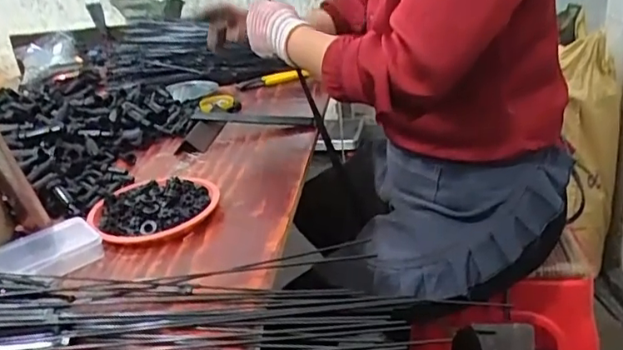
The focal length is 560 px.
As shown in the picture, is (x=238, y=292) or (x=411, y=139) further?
(x=411, y=139)

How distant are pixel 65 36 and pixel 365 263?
1082mm

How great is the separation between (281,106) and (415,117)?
40.5 cm

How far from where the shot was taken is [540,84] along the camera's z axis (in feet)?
2.646

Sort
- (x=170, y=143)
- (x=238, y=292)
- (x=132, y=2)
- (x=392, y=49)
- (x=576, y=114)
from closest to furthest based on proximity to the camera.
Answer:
1. (x=238, y=292)
2. (x=392, y=49)
3. (x=170, y=143)
4. (x=576, y=114)
5. (x=132, y=2)

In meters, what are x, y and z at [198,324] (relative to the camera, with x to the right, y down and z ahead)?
(-0.100, 0.132, 0.497)

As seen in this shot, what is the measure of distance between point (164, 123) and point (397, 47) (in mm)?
480

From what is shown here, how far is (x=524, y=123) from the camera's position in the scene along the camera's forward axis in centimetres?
80.7

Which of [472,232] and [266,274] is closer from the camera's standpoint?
[266,274]

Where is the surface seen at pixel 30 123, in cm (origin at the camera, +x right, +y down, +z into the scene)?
(-44.5, -8.1, 89.0)

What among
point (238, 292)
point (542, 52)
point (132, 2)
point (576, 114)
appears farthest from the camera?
point (132, 2)

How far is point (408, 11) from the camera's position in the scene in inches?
23.73

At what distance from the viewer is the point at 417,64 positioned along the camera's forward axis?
0.681m

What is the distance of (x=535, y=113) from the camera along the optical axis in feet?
2.673

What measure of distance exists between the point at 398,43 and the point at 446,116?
0.156 meters

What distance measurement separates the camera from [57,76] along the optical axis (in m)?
1.336

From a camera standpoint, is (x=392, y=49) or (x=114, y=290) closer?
(x=114, y=290)

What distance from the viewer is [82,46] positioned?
1.419 m

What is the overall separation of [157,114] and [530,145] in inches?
24.56

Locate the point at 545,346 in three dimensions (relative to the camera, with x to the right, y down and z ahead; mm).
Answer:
(586, 428, 1407)

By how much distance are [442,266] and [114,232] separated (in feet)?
1.530

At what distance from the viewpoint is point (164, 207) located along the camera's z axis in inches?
26.78

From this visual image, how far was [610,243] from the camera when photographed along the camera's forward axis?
5.755 ft
